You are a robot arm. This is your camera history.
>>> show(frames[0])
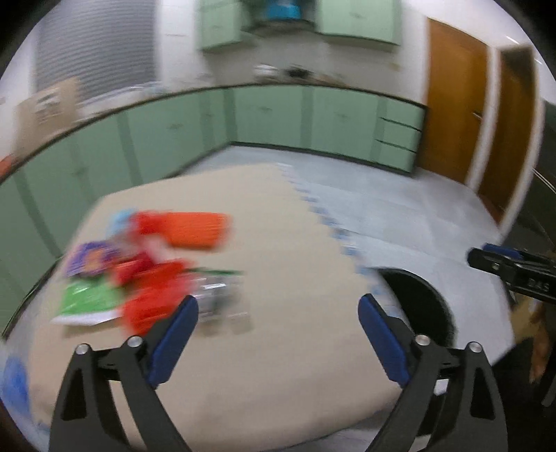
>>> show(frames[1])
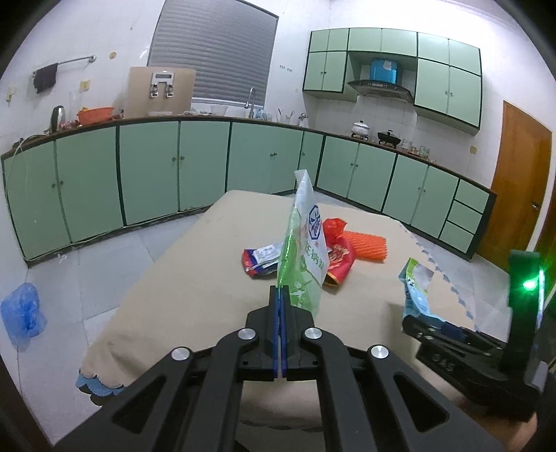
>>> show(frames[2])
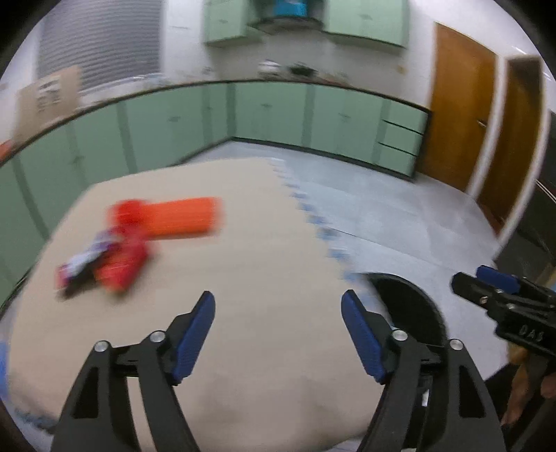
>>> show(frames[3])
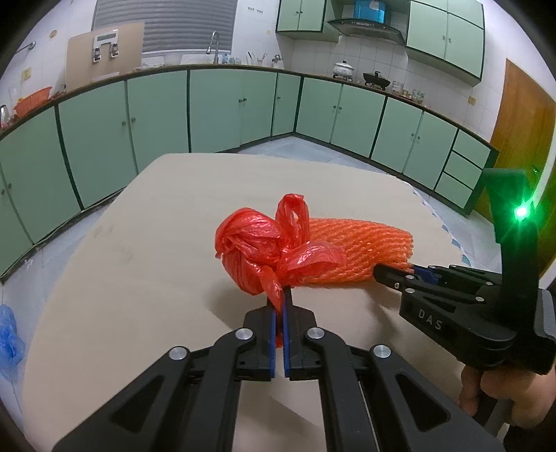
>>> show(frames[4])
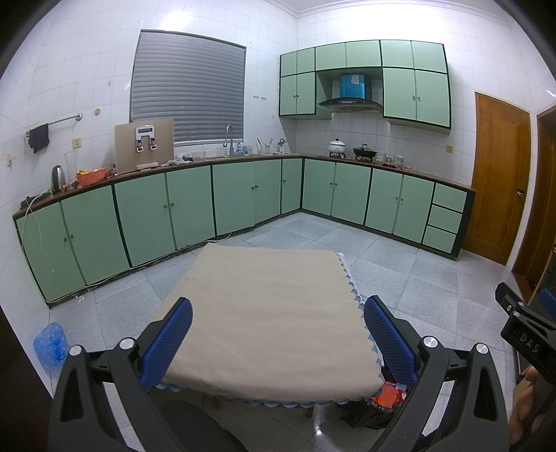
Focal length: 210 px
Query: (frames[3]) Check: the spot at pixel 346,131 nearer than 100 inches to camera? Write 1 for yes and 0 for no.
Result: 1
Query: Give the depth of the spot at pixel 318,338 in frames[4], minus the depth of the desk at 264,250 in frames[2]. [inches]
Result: 6.9 inches
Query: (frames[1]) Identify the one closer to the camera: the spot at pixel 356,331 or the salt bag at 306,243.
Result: The salt bag at 306,243
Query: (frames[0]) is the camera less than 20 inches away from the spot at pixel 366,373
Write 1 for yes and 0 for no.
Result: 1
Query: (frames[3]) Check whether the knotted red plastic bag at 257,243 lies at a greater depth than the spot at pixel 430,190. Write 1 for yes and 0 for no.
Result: 0
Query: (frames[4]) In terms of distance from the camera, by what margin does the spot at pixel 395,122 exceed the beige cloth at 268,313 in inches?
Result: 57.4 inches
